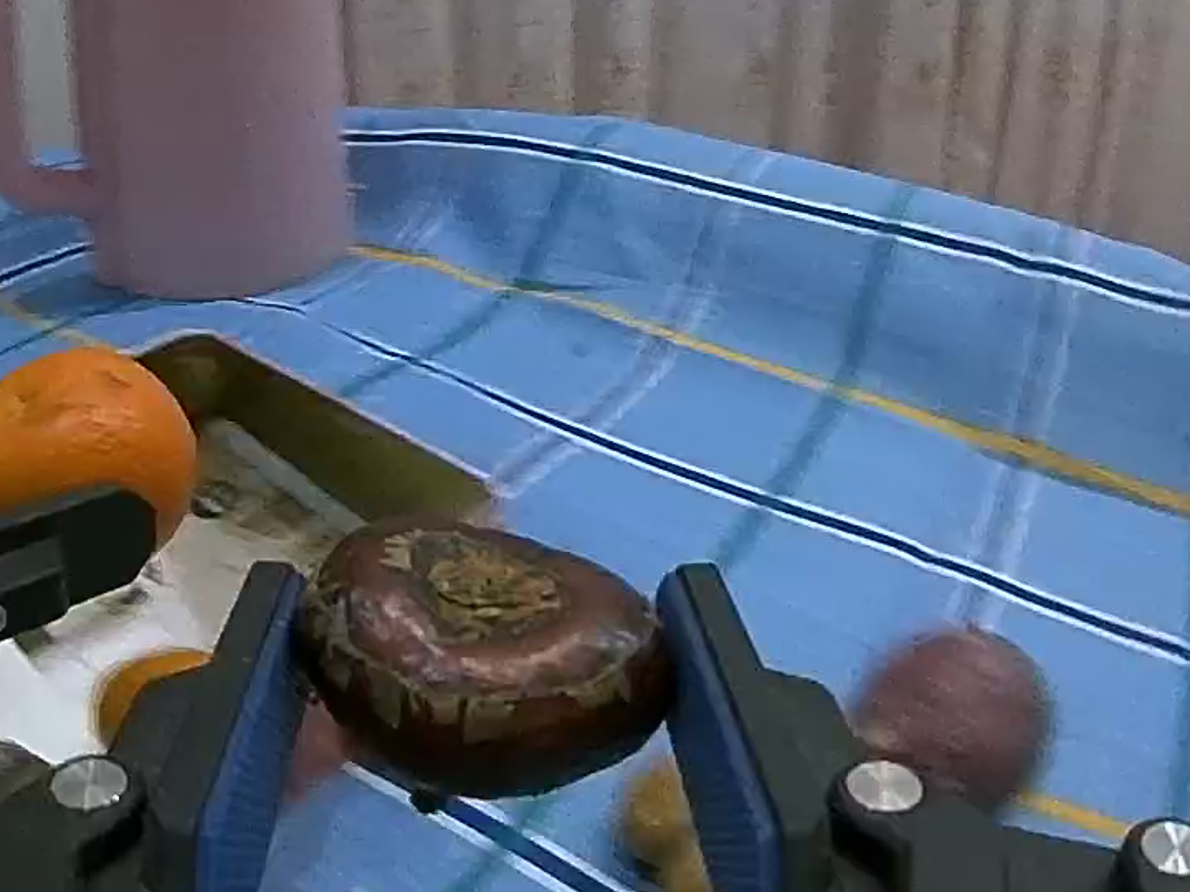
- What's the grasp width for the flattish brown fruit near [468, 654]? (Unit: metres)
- The flattish brown fruit near [468, 654]: about 0.041 m.
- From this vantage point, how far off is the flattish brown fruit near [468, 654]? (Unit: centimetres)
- The camera is 10.1 cm from the flattish brown fruit near [468, 654].
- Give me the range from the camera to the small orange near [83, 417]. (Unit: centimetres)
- Looks like 16.9 cm.
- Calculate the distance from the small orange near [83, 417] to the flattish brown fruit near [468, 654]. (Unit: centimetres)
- That's roughly 9.8 cm.
